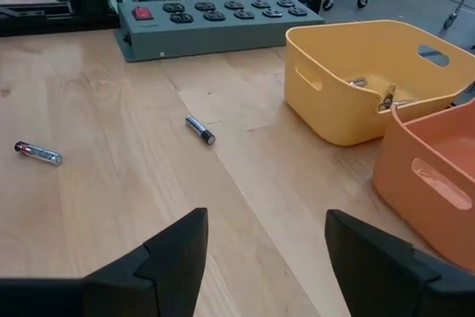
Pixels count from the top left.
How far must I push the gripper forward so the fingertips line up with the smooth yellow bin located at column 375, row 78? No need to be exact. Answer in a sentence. Counting only the direction the gripper points, the smooth yellow bin located at column 375, row 78 is ahead of the jaw tips by 35cm.
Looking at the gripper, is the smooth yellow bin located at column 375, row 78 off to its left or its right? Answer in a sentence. The lateral correction needed for the smooth yellow bin located at column 375, row 78 is to the right.
